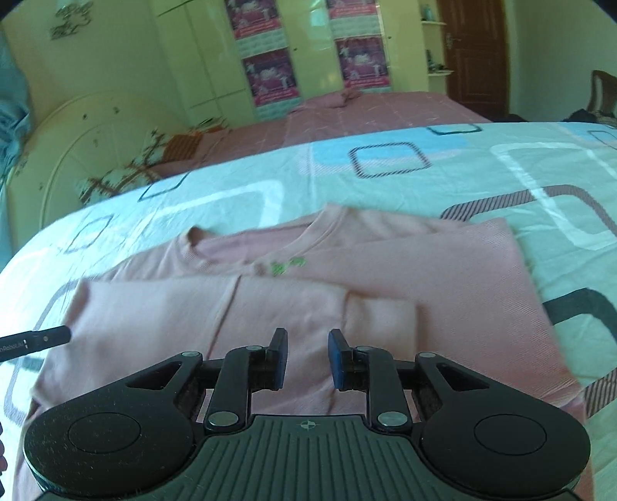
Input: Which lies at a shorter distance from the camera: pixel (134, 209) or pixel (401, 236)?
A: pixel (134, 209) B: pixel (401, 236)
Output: B: pixel (401, 236)
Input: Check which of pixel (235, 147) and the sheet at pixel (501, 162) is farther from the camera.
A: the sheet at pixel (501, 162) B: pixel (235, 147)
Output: B: pixel (235, 147)
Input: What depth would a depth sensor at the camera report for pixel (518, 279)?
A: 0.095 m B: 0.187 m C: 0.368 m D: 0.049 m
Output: B: 0.187 m
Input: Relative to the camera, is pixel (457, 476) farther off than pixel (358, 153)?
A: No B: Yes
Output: A: No
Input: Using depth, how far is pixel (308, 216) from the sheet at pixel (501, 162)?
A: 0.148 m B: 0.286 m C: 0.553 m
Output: B: 0.286 m
